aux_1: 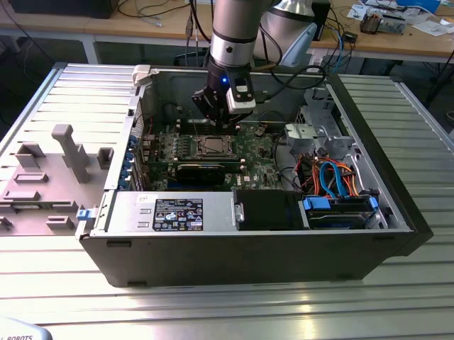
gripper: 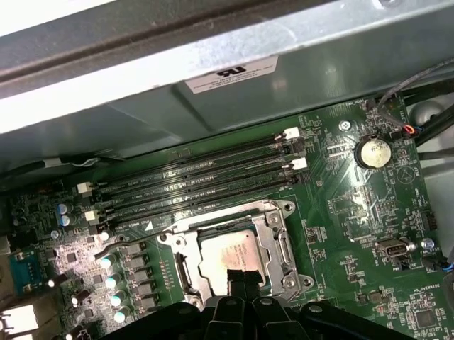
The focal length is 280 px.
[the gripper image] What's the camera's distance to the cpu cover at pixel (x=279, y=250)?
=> 195 millimetres.
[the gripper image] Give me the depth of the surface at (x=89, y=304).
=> 214 millimetres.
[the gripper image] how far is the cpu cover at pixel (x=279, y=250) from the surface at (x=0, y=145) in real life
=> 167 millimetres.
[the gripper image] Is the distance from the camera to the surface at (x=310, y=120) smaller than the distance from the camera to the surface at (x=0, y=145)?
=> No.
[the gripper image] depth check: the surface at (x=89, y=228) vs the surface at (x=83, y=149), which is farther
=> The surface at (x=89, y=228).
